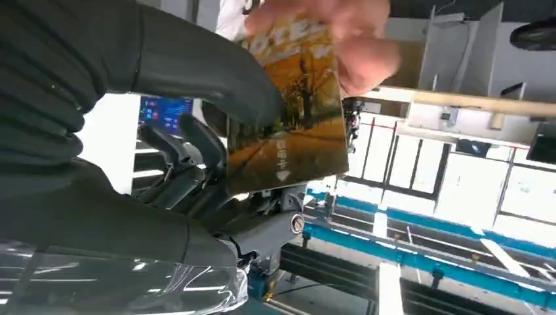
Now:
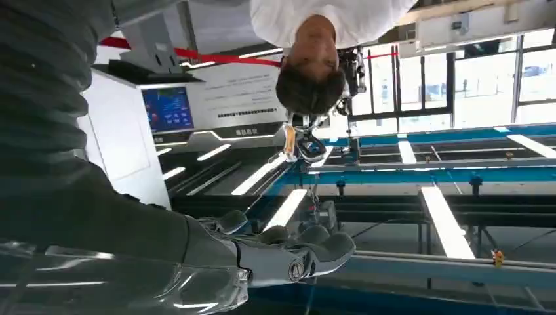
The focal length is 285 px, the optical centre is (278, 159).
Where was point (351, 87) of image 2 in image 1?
[345, 146]
